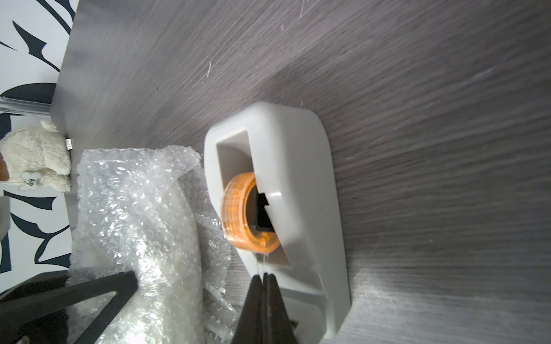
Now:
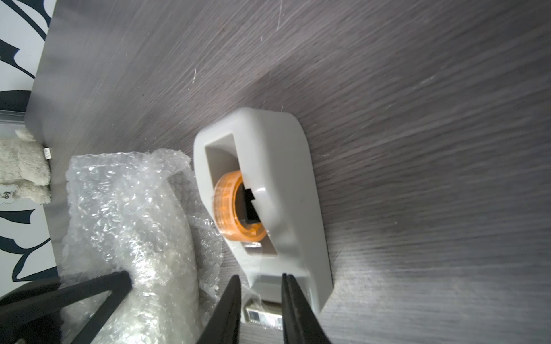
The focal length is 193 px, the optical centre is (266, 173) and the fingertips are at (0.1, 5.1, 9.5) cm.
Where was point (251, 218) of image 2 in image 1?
[262, 226]
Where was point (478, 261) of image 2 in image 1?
[537, 296]
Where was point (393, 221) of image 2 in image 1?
[427, 238]
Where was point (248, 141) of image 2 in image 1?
[264, 140]
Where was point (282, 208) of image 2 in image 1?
[298, 215]
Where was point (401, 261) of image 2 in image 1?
[436, 286]
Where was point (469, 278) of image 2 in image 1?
[523, 315]
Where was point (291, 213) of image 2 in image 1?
[308, 222]
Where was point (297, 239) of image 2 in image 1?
[313, 251]
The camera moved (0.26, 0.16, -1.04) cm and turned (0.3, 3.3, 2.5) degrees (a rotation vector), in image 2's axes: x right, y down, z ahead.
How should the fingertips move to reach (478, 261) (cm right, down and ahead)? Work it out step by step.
Same point in image 1: (537, 296)
Lens distortion: small
With the camera's turn undone = (537, 296) rotated by (-0.3, -3.3, -2.5) degrees = (512, 277)
Disparity in x = 512 - 478 = 34 px
Pixels from centre = 512 - 266 = 246 px
Depth = (focal length * move right - pixels from centre * move ahead) / disparity = (193 * 0.26 - 246 * (-1.04)) / 34 = (50.18 - (-255.84)) / 34 = 306.02 / 34 = 9.0 cm
Right of the camera: about 9.9 cm
Down from the camera: about 3.8 cm
From the fingertips = (right, down, depth) - fingertips = (9.9, 3.8, 9.0) - (0.1, 5.1, 9.5) = (9.8, -1.3, -0.5) cm
Is that point where the fingertips would close? no
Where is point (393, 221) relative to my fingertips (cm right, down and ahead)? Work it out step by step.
Same point in image 1: (427, 238)
Lens distortion: small
With the camera's turn undone = (427, 238) rotated by (-0.3, -3.3, -2.5) degrees = (412, 230)
Disparity in x = 412 - 393 = 19 px
Pixels from centre = 412 - 266 = 146 px
Depth = (focal length * move right - pixels from centre * move ahead) / disparity = (193 * 0.26 - 146 * (-1.04)) / 19 = (50.18 - (-151.84)) / 19 = 202.02 / 19 = 10.6 cm
Right of the camera: about 7.0 cm
Down from the camera: about 2.4 cm
From the fingertips = (right, down, depth) - fingertips = (7.0, 2.4, 10.6) - (0.1, 5.1, 9.5) = (6.9, -2.7, 1.1) cm
Is that point where the fingertips would close? no
